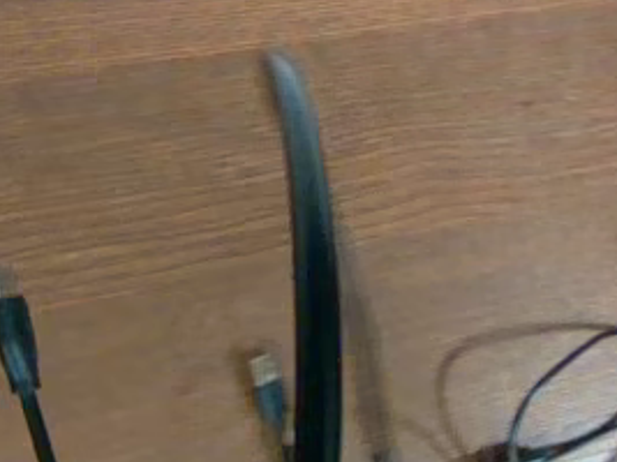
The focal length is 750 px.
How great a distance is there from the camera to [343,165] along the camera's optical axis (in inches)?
14.85

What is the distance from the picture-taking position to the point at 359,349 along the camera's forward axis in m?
0.364

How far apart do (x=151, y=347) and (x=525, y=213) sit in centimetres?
20.5

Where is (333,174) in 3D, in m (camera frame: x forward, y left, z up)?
(0.375, -0.013, 0.028)

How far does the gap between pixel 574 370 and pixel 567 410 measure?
21 millimetres

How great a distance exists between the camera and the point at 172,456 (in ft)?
1.100

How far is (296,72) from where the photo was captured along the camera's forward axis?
0.379 m

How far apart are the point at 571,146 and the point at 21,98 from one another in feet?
0.927

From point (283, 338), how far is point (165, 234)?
74 mm

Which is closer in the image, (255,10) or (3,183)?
(3,183)

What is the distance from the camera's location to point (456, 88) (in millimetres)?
400

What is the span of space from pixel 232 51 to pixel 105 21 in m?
0.061

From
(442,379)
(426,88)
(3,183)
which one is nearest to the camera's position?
(3,183)

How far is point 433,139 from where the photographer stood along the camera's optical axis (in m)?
0.392

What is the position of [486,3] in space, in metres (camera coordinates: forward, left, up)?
(0.413, -0.097, 0.124)

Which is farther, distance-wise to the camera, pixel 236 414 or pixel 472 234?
pixel 472 234

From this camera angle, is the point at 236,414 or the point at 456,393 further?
the point at 456,393

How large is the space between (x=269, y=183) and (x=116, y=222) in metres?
0.074

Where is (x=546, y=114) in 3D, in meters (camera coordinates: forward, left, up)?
(0.411, -0.130, 0.063)

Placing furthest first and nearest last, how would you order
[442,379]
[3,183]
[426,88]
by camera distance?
[426,88] > [442,379] > [3,183]

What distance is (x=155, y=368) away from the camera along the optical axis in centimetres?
34.0

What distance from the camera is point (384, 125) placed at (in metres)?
0.387

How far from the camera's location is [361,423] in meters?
0.358
